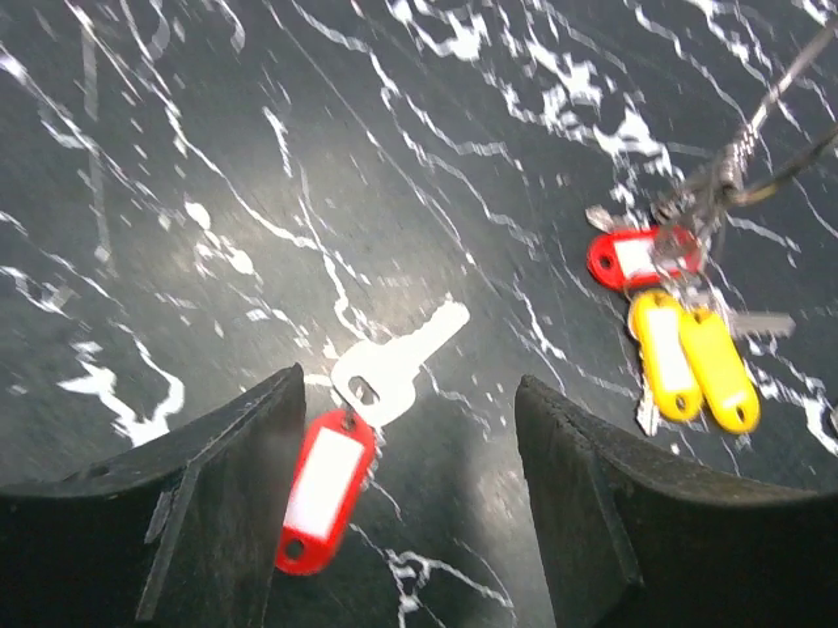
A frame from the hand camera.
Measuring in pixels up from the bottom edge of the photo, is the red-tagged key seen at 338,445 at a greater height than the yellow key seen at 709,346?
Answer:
no
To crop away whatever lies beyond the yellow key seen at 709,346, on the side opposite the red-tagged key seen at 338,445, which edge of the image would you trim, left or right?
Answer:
right
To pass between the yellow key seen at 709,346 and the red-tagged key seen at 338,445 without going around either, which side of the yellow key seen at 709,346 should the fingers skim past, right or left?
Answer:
left
